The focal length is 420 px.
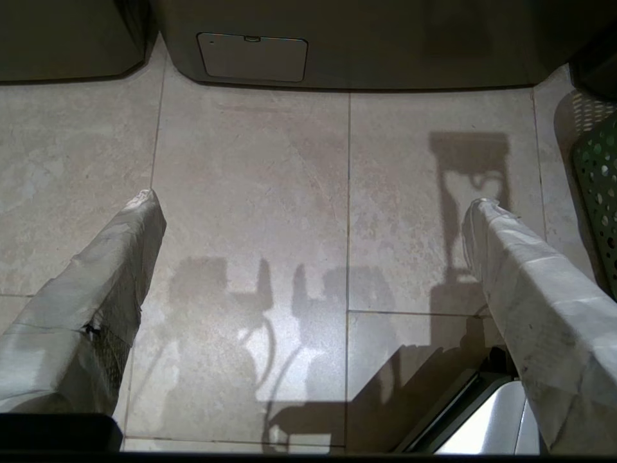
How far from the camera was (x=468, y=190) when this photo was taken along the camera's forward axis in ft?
2.370

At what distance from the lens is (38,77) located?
0.661 metres

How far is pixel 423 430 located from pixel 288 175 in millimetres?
432

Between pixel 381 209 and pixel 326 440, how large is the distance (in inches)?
14.62

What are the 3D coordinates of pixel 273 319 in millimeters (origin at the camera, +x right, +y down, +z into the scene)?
(-55, 138, 647)

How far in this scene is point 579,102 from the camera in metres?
0.774

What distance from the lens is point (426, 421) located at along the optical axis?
0.437 meters

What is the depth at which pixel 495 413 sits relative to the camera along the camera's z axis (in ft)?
1.352

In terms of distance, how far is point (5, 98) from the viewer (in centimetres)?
67.2

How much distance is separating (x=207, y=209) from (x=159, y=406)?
12.37 inches

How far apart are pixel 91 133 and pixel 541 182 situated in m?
0.772

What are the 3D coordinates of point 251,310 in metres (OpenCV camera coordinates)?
(-0.090, 0.124, 0.646)

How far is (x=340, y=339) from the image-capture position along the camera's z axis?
0.652 m

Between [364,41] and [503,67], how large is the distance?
0.811 feet

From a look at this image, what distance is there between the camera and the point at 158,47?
72.8cm

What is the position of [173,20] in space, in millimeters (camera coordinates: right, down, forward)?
(-187, -292, 559)

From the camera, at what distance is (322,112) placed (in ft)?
2.399

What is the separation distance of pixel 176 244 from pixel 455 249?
0.456 meters
